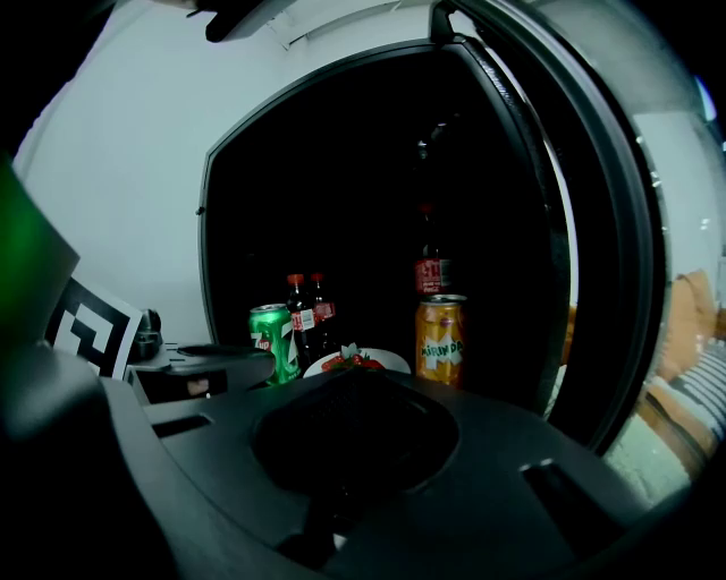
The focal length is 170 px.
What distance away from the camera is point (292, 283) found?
0.28 metres

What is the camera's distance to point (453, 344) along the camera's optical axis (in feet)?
0.48

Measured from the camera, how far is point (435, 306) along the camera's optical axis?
158 millimetres

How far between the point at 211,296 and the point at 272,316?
0.09 metres

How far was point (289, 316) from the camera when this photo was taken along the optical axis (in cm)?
23.4

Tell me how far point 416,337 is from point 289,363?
17.9cm

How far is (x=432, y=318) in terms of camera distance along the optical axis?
6.15 inches

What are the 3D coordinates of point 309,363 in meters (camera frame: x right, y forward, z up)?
(-0.095, 0.278, -0.132)

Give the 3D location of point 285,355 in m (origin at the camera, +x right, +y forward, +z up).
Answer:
(-0.110, 0.219, -0.095)

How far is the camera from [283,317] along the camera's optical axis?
223 millimetres

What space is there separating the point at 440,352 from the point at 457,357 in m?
0.02

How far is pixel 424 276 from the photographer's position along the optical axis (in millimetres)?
219

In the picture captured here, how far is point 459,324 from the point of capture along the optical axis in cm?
14.7

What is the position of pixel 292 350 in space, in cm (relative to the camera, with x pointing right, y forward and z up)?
(-10.3, 22.9, -9.1)

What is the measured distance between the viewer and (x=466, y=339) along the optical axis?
14.9 cm

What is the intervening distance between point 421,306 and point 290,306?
0.683 ft
